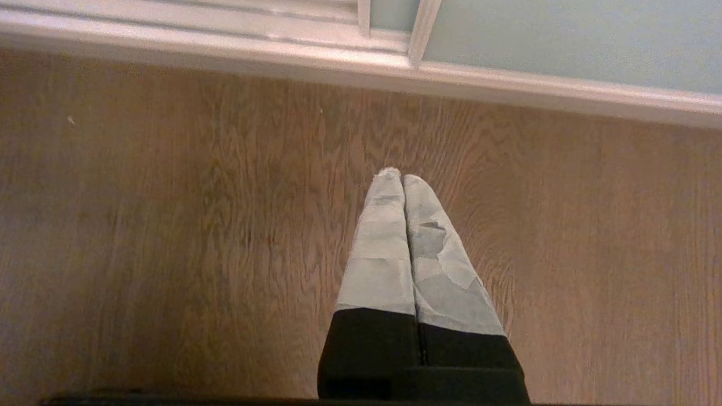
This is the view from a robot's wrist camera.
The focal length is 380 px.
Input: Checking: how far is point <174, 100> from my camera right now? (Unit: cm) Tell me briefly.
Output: From the viewpoint of this photo, point <174, 100> is 64.9 cm away.
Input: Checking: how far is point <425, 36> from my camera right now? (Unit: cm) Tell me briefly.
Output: From the viewpoint of this photo, point <425, 36> is 49.7 cm away.
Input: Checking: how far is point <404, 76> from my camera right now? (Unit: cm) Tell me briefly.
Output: From the viewpoint of this photo, point <404, 76> is 60.1 cm away.
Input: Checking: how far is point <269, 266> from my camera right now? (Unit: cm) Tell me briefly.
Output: From the viewpoint of this photo, point <269, 266> is 62.7 cm away.
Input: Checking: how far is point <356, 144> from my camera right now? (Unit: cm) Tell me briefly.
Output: From the viewpoint of this photo, point <356, 144> is 64.8 cm away.
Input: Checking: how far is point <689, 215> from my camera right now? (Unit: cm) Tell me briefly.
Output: From the viewpoint of this photo, point <689, 215> is 65.6 cm away.
